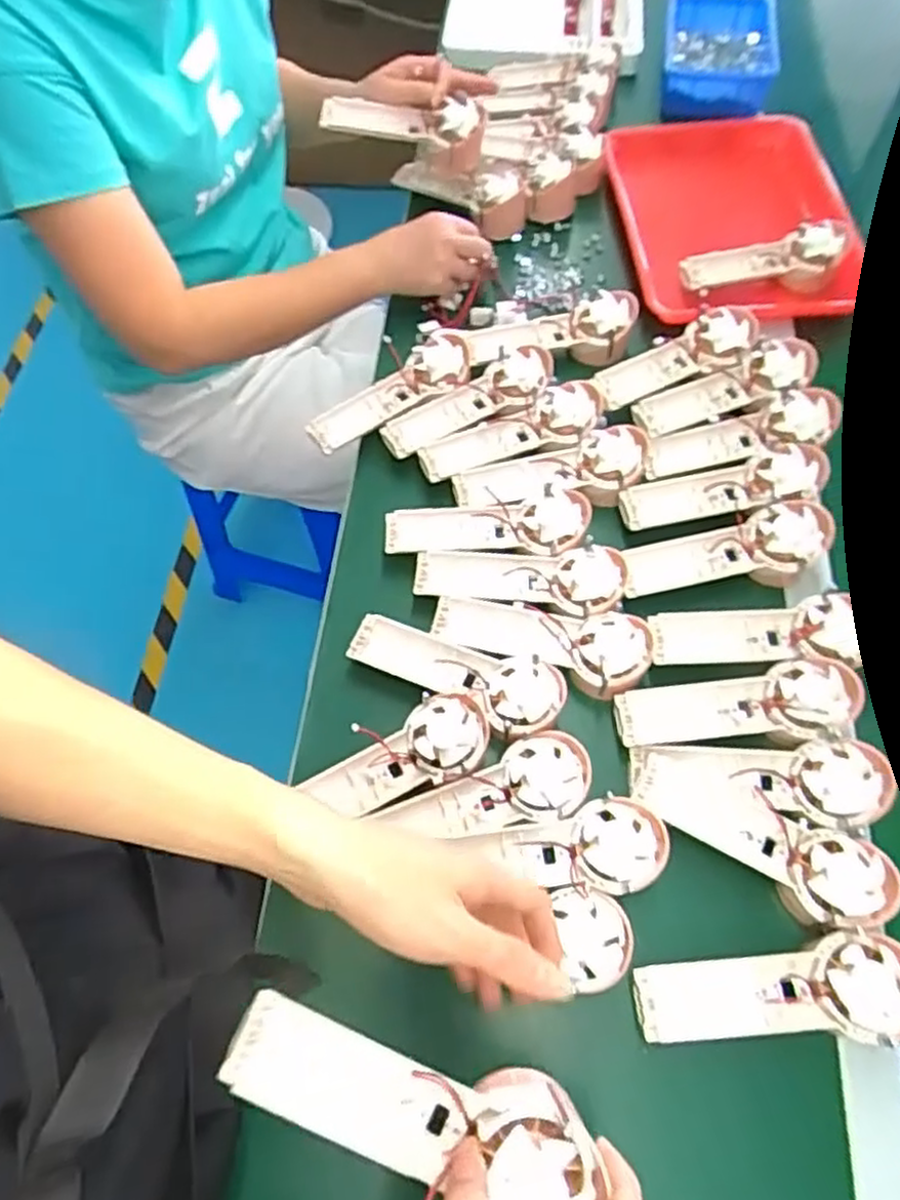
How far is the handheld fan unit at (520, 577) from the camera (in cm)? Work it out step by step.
Opposite edges: (412, 589), (626, 579)
Real size ≈ 17.8 cm
Size in pixels = sqrt((626 - 412)^2 + (589 - 579)^2) = 214 px
Focal length ≈ 750 px
Distance = focal length * real size / size in pixels = 750 * 17.8 / 214 = 62.4 cm
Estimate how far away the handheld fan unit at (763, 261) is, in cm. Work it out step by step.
Opposite edges: (684, 288), (847, 241)
Real size ≈ 18.4 cm
Size in pixels = sqrt((847 - 684)^2 + (288 - 241)^2) = 170 px
Distance = focal length * real size / size in pixels = 750 * 18.4 / 170 = 81.2 cm
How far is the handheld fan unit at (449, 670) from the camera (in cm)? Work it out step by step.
Opposite edges: (354, 634), (561, 713)
Real size ≈ 17.2 cm
Size in pixels = sqrt((561 - 354)^2 + (713 - 634)^2) = 222 px
Distance = focal length * real size / size in pixels = 750 * 17.2 / 222 = 58.1 cm
